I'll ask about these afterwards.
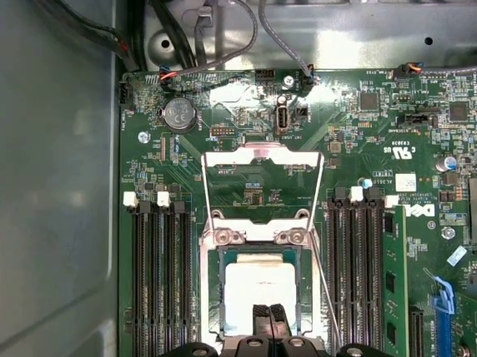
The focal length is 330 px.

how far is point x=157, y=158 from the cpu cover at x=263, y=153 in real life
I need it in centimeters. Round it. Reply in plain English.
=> It's about 8 cm.
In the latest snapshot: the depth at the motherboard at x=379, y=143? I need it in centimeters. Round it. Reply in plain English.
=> The motherboard at x=379, y=143 sits about 21 cm away.
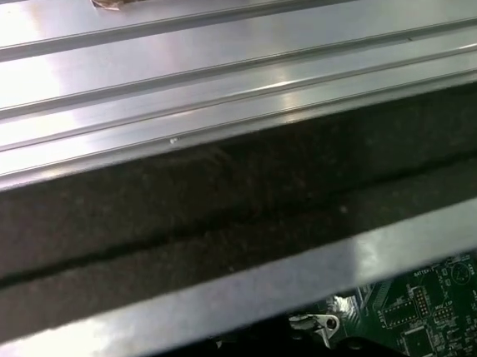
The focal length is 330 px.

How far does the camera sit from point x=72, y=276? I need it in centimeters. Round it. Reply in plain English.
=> Roughly 3 cm.
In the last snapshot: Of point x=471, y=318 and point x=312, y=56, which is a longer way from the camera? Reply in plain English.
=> Point x=312, y=56 is farther.
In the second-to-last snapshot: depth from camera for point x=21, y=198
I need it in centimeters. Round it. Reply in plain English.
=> Looks like 13 cm.
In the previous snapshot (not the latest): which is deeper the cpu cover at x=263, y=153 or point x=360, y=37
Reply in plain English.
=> Point x=360, y=37 is further away.
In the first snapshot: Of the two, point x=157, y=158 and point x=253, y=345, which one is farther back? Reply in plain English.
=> That would be point x=157, y=158.
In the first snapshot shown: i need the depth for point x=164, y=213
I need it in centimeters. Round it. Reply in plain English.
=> Roughly 21 cm from the viewpoint.
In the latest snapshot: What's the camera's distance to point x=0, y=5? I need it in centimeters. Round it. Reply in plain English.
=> 21 cm or so.
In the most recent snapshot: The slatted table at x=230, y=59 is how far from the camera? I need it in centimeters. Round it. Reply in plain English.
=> It's about 22 cm away.
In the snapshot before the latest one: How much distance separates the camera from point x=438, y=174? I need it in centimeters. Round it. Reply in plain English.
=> Approximately 21 cm.
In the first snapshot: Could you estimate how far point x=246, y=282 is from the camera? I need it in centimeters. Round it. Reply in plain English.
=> Its depth is about 20 cm.
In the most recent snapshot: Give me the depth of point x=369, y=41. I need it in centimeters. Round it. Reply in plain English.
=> The camera is 24 cm from point x=369, y=41.
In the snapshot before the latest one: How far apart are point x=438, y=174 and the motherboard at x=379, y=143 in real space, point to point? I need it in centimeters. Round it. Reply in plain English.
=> About 4 cm.
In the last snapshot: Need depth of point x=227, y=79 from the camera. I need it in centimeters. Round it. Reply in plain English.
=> It's 22 cm away.
